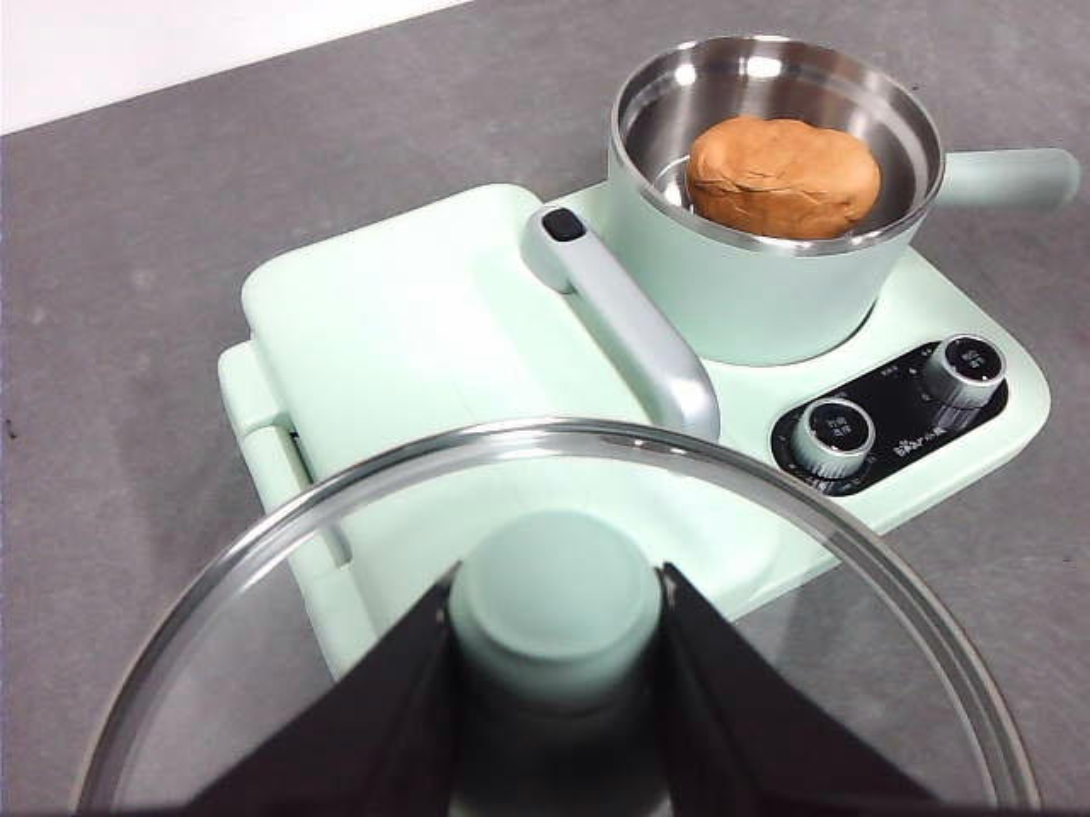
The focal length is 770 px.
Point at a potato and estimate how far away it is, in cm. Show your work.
Position in the image: (784, 176)
Endpoints: (688, 172), (881, 185)
Size in the image = √((881 − 688)² + (185 − 172)²) = 193 px
True size ≈ 9.2 cm
Depth = focal length × true size ÷ size in the image = 770 × 9.2 ÷ 193 = 36.7 cm
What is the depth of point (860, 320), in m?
0.41
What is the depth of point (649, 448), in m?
0.19
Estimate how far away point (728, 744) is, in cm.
7.4
